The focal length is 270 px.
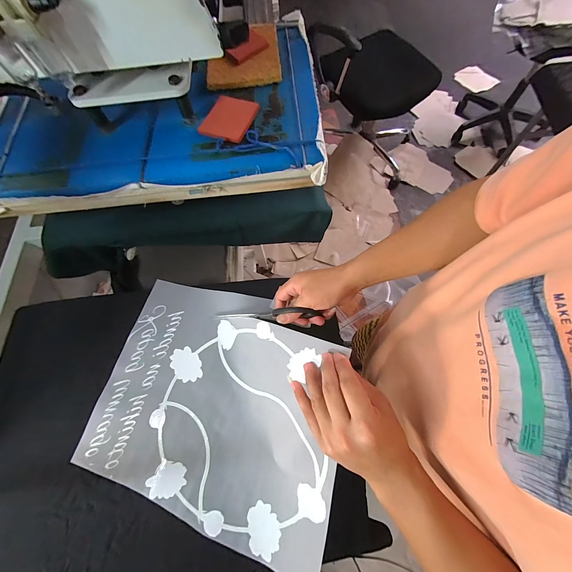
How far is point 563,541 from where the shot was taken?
0.492 ft

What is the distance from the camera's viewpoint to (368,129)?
1.70m

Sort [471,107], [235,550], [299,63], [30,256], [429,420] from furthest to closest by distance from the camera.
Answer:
[471,107] > [30,256] > [299,63] > [235,550] > [429,420]

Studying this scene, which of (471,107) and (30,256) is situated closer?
(30,256)

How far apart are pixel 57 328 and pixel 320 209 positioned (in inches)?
21.82

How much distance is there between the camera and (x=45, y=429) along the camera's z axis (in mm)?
418

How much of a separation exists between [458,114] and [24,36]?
2.51 metres

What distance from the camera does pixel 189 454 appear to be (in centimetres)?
39.2

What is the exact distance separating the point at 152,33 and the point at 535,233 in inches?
19.36

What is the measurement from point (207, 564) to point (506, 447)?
384 millimetres

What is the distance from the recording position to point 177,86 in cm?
40.9

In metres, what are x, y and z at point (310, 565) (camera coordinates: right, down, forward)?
(0.028, 0.325, 0.311)

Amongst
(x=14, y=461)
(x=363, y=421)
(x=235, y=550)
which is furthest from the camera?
(x=14, y=461)

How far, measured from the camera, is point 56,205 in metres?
0.46

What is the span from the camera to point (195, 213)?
549mm

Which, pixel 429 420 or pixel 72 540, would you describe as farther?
pixel 72 540

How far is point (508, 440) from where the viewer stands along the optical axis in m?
0.19

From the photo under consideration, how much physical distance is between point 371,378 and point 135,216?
556mm

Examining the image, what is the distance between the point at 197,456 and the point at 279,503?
132mm

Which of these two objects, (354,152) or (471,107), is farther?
(471,107)

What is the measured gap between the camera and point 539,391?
18.1 cm

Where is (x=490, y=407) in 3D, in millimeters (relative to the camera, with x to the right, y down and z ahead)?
(162, 97, 212)

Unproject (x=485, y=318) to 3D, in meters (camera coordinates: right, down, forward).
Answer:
(0.165, 0.027, 0.221)
